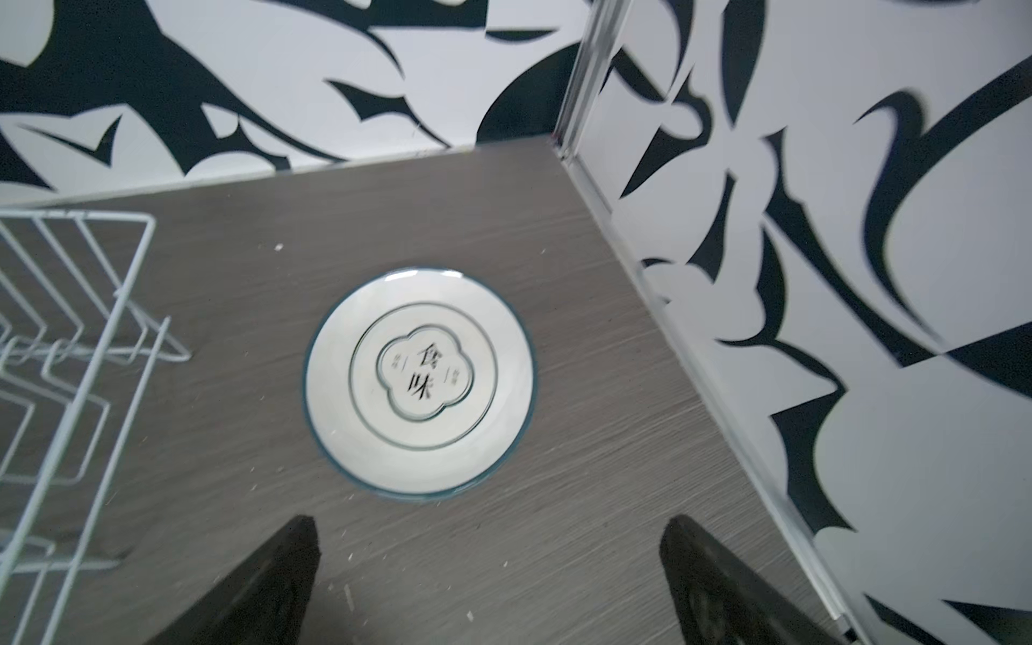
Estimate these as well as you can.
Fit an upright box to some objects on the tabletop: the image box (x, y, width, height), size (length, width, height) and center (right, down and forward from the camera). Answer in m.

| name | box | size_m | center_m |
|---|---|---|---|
| white plate | [303, 268, 233, 231] | [0.193, 0.188, 0.046] | [-0.081, 0.050, 0.329] |

